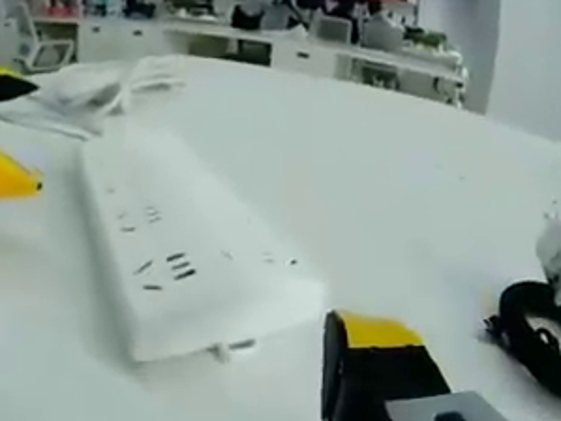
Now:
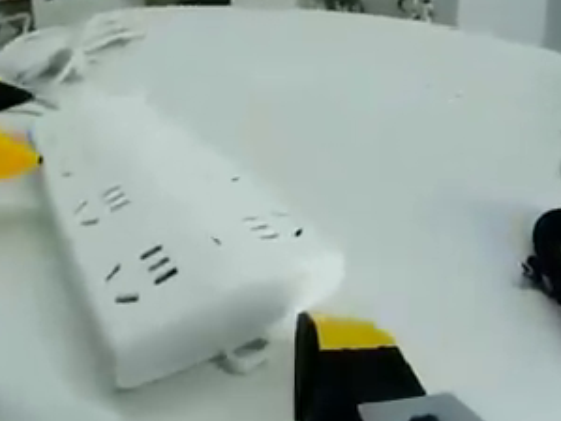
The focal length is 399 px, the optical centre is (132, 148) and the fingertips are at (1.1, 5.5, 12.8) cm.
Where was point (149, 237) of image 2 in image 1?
[174, 246]
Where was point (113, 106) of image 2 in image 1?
[153, 141]
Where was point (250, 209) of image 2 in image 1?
[258, 239]
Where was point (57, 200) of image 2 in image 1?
[100, 209]
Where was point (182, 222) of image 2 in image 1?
[202, 239]
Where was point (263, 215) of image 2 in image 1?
[267, 244]
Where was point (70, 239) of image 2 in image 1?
[109, 239]
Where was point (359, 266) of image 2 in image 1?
[343, 301]
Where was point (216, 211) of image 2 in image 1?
[230, 236]
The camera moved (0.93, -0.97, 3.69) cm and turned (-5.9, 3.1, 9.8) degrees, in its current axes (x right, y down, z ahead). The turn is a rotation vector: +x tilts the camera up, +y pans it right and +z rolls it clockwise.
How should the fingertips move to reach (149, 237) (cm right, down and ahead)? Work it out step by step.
Match in image 1: (174, 246)
Lens distortion: small
Corrected for the turn = (174, 246) rotated by (5.9, -3.1, -9.8) degrees = (164, 197)
Disparity in y = 197 - 237 = -40 px
Pixels from centre = 197 - 148 = 49 px
Depth = (focal length * move down - pixels from centre * move ahead) / disparity = (399 * (-0.97) - 49 * 3.69) / (-40) = (-387.03 - 180.81) / (-40) = -567.84 / (-40) = 14.2 cm
Right of the camera = (x - centre x) * depth / focal length = (149 - 132) * 14.2 / 399 = 0.6 cm
Down from the camera = (y - centre y) * depth / focal length = (237 - 148) * 14.2 / 399 = 3.2 cm
Offset = (right, down, depth) - fingertips = (0.6, 3.2, 14.2) - (1.1, 5.5, 12.8) = (-0.5, -2.3, 1.4) cm
Between the fingers? no
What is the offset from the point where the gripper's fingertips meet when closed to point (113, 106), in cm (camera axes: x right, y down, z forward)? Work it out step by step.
Match in image 1: (153, 141)
Lens distortion: too large to triangulate
Estimated depth: about 26.1 cm
Right of the camera = (x - centre x) * depth / focal length = (113 - 132) * 26.1 / 399 = -1.2 cm
Down from the camera = (y - centre y) * depth / focal length = (106 - 148) * 26.1 / 399 = -2.7 cm
Offset = (right, down, depth) - fingertips = (-1.2, -2.7, 26.1) - (1.1, 5.5, 12.8) = (-2.3, -8.2, 13.3) cm
Between the fingers? no
